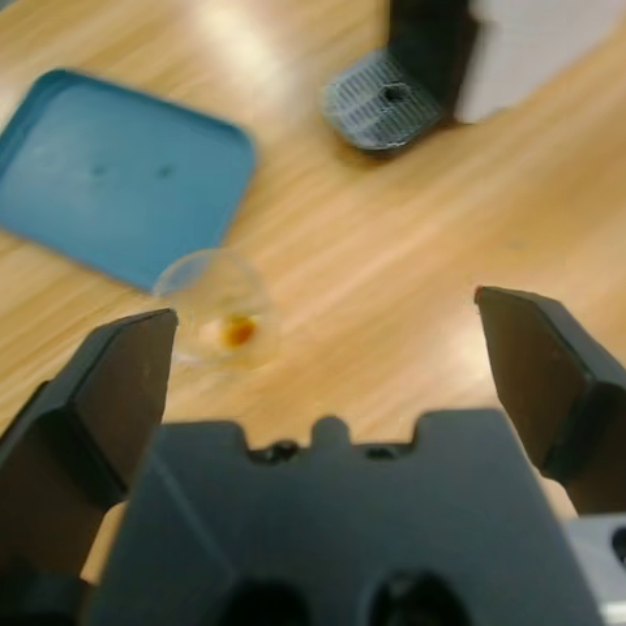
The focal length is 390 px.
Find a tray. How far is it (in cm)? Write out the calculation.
Pixel: (112, 175)
Edge pixels: (75, 261), (148, 96)
Apparent span = √((148 − 75)² + (261 − 96)²) = 180 px
Physical span ≈ 16.9 cm
Distance from the camera = focal length × physical span ÷ apparent span = 390 × 16.9 ÷ 180 = 36.6 cm
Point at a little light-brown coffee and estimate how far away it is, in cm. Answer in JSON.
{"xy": [238, 330], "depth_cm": 31.6}
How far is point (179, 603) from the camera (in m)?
0.04
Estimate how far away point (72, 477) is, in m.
0.08
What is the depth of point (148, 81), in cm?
36.7
